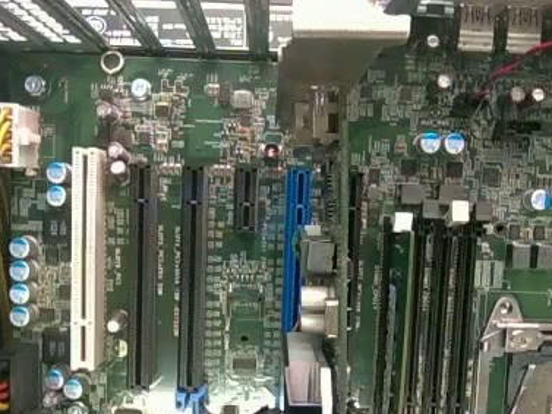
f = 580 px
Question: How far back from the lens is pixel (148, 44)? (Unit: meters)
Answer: 0.220

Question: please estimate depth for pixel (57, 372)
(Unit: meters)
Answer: 0.224

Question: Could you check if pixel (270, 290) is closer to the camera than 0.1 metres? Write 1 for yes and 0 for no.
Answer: 0

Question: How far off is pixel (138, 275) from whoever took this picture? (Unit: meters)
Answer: 0.230

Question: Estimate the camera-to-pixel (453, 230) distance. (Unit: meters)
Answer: 0.229

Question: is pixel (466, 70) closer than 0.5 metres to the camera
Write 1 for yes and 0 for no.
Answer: 1

